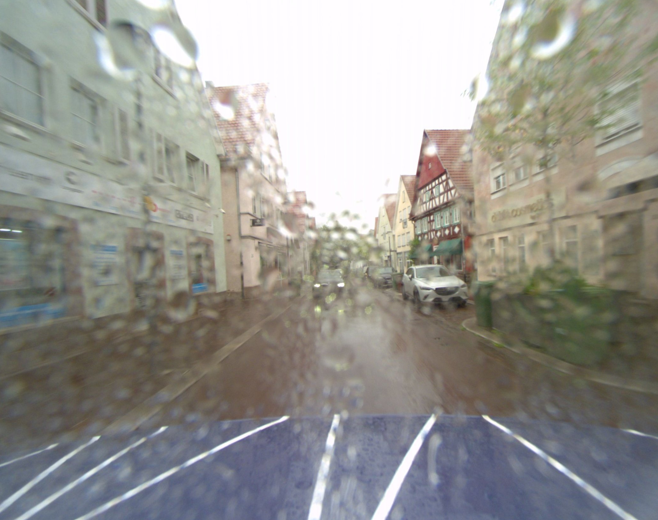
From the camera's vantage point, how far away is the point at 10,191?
4861mm

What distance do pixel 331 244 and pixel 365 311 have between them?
57273mm

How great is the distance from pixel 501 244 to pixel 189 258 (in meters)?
13.7

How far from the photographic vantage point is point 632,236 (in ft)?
27.5

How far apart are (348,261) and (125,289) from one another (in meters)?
69.3

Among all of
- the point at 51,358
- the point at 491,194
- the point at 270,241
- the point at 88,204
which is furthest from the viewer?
the point at 270,241

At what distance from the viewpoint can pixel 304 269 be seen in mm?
32963

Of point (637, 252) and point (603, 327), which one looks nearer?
point (603, 327)

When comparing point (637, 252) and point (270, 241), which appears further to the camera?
point (270, 241)

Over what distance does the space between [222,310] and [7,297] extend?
6785 mm

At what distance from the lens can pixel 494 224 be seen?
13986 mm

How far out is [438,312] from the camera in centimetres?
984

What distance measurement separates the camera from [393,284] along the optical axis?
18.3m

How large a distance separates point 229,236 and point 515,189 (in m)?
13.8

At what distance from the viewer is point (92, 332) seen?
6.06 metres

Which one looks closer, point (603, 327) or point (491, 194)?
point (603, 327)

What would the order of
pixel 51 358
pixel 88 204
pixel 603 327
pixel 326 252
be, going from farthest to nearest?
1. pixel 326 252
2. pixel 88 204
3. pixel 51 358
4. pixel 603 327

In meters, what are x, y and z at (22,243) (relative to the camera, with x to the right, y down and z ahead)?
(-9.31, -0.49, 9.14)

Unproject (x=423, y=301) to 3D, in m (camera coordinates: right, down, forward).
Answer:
(3.27, 1.44, 9.76)

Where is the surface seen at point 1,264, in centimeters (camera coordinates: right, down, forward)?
(-546, 8, 502)

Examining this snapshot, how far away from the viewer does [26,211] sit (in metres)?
5.07

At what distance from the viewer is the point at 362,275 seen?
4112 cm

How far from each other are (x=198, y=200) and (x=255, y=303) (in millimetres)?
5716
